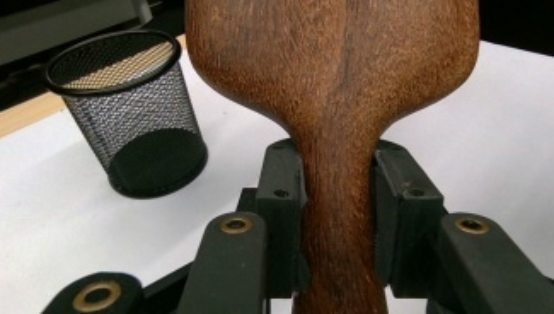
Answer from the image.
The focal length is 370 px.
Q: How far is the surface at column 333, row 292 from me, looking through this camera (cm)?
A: The depth is 7.9 centimetres.
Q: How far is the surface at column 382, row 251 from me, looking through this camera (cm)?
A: The depth is 7.7 centimetres.
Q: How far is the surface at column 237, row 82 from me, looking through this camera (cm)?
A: The depth is 9.0 centimetres.
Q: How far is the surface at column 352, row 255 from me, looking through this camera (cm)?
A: The depth is 7.9 centimetres.
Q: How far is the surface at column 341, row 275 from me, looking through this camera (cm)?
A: The depth is 7.9 centimetres.
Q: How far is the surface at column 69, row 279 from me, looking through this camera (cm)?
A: The depth is 25.1 centimetres.
